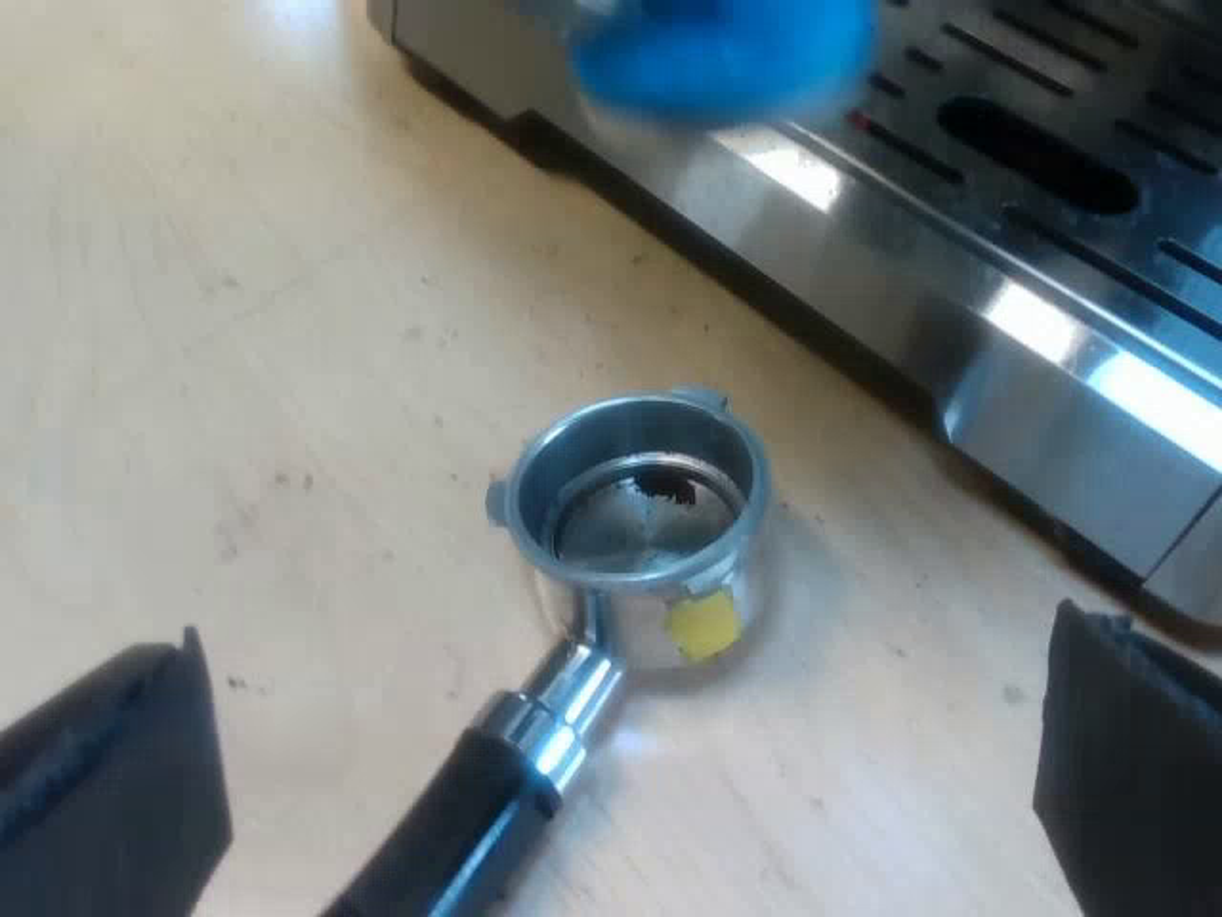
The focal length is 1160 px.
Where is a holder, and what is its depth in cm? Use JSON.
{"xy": [640, 507], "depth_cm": 28.3}
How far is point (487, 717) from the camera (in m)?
0.243
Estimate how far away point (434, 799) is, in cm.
23.1
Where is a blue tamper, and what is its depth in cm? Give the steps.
Location: (726, 58)
Edge pixels: (571, 63), (869, 63)
Size in pixels = 869 - 571 = 298 px
True size ≈ 4.9 cm
Distance from the camera = focal length * true size / size in pixels = 1160 * 4.9 / 298 = 19.1 cm
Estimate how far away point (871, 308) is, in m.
0.292
